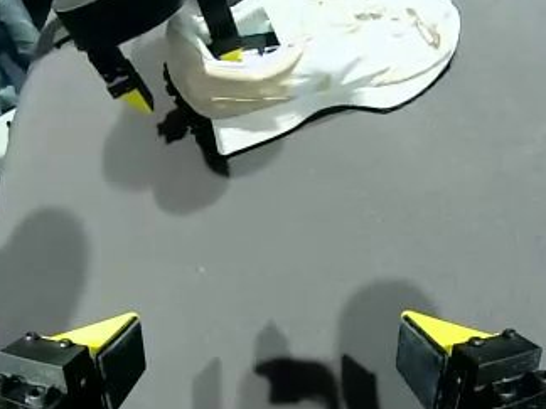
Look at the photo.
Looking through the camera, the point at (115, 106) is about 363 mm away.
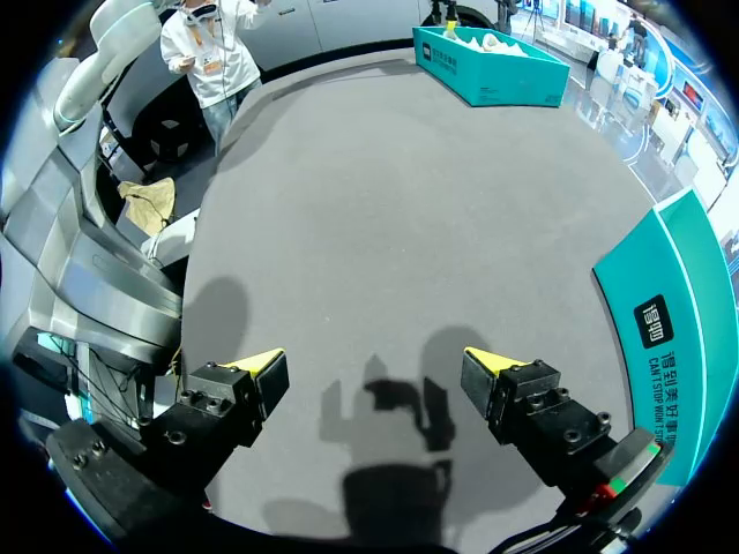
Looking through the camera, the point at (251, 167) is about 432 mm away.
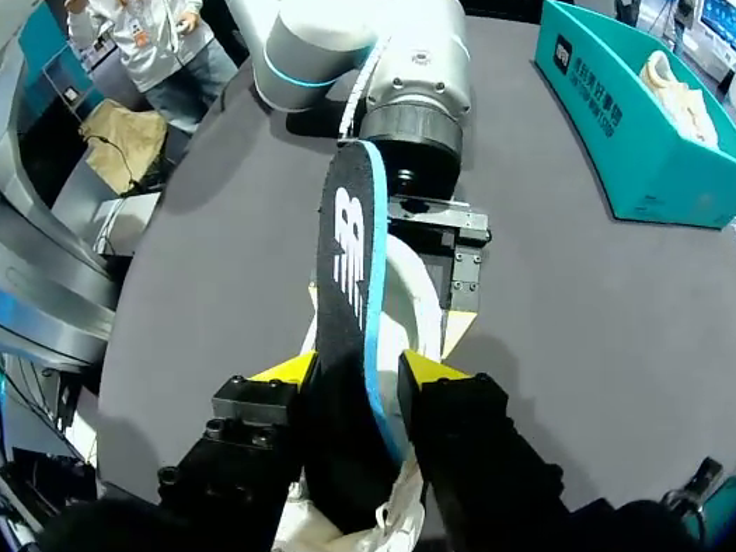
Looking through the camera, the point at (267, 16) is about 236 mm away.
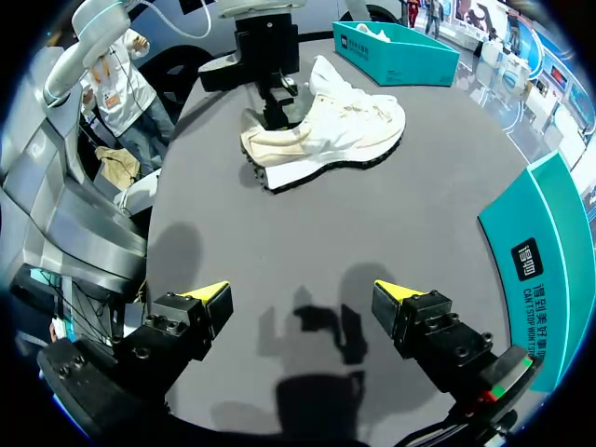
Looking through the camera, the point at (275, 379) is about 190 mm away.
